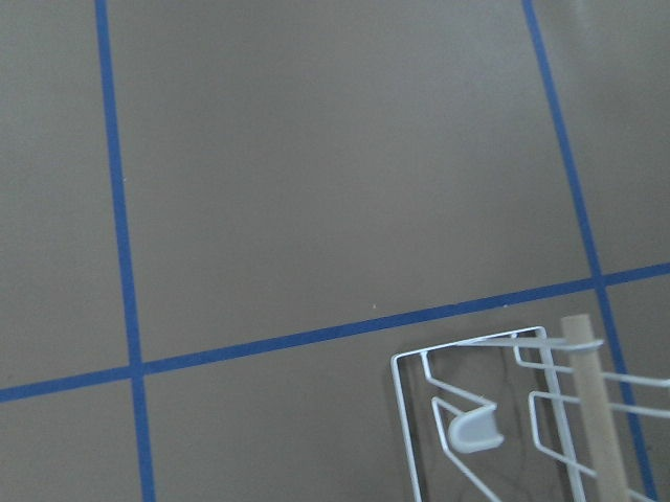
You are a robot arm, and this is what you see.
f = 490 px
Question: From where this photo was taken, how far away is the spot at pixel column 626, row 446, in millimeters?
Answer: approx. 411 millimeters

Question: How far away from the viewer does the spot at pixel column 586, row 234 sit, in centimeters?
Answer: approx. 44.2 centimeters

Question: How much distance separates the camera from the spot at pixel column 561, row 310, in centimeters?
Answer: approx. 42.8 centimeters

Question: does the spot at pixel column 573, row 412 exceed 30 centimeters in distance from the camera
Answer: yes

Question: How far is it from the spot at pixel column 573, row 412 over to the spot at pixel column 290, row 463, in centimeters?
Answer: approx. 24.2 centimeters

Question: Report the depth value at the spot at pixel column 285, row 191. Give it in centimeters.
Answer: approx. 42.9 centimeters

